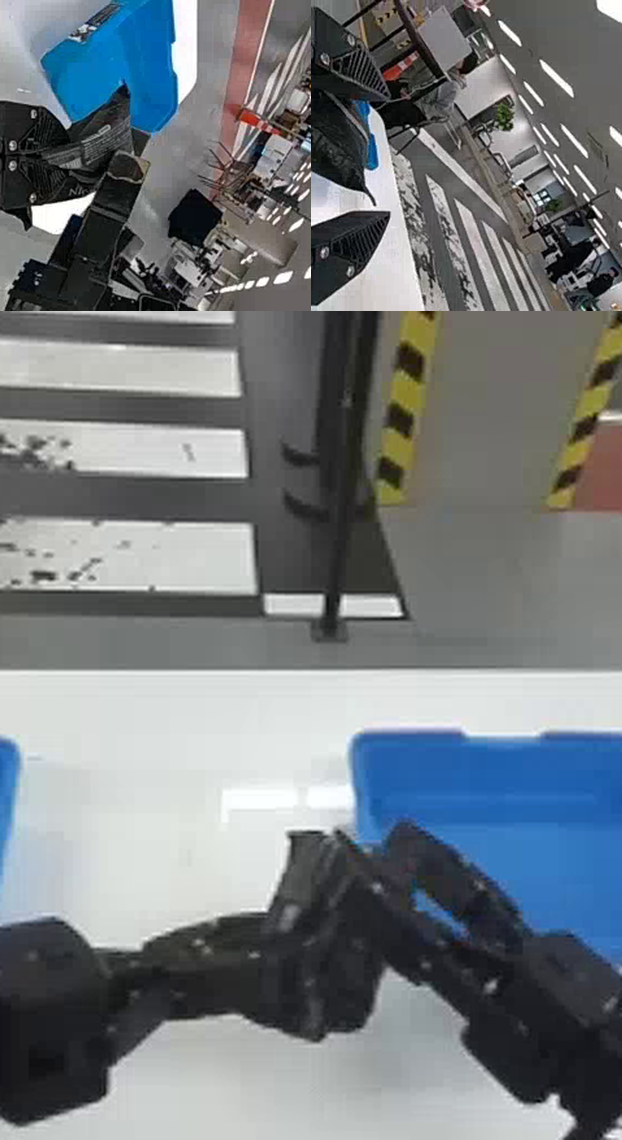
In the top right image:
Looking at this photo, what's the depth of the spot at pixel [563, 208]? In feet, please. Round it. Don't use digits.
Twenty-six feet.

Give me the range from the camera to the spot at pixel [610, 33]. In feet, please. Round it. Don't use digits.
Ten feet.

Report the depth value at the spot at pixel [564, 189]. In feet, please. Round it. Don't use digits.
Twenty-six feet.

Which one is more in the foreground, the spot at pixel [425, 170] or the spot at pixel [491, 57]?
The spot at pixel [425, 170].

From the camera, how far is the spot at pixel [450, 162]? In feet, please. Round it. Don't use digits.
Seventeen feet.

